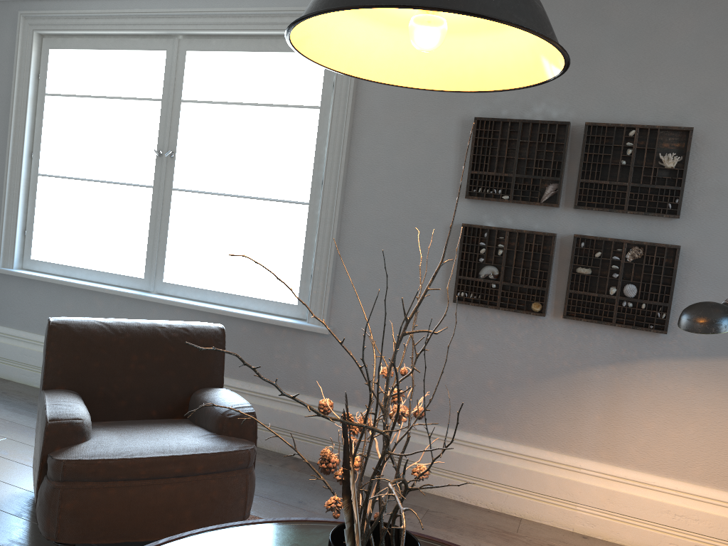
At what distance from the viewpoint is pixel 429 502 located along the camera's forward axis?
10.6 ft

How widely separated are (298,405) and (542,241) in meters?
1.64

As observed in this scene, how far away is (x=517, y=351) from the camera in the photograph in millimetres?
3221

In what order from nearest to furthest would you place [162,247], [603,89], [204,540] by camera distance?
[204,540], [603,89], [162,247]

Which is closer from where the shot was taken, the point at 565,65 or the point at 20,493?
the point at 565,65

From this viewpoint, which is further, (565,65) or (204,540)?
(204,540)

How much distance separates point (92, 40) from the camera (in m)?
4.23

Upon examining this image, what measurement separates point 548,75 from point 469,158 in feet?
7.01

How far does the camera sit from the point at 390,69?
1356mm

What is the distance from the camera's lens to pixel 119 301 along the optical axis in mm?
4130

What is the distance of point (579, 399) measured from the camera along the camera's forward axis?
3.11 m

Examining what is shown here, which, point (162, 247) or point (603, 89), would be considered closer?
point (603, 89)

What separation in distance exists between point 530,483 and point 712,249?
4.67 ft

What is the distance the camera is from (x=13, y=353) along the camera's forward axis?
14.5 ft

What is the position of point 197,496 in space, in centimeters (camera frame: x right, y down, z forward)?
(-61, 84, 233)

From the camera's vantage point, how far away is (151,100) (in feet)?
13.3

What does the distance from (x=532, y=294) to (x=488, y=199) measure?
20.8 inches

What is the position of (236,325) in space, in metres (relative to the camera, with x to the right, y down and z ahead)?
(-0.77, 0.34, 3.81)

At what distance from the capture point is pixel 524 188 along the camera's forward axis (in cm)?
319

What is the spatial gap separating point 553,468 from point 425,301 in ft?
3.46

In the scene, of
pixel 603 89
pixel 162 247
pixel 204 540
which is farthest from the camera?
pixel 162 247

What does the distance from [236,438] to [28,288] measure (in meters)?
2.66

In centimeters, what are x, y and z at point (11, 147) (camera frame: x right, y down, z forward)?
(-247, -85, 441)
